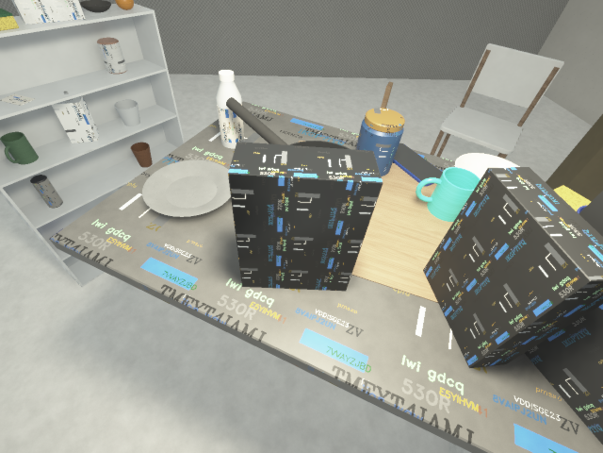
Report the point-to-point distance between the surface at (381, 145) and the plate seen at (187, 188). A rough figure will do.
39 cm
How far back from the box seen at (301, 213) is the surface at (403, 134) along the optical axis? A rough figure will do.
238 cm
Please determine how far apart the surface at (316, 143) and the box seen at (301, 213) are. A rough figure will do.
27 cm
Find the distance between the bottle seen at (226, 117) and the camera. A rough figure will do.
65 cm
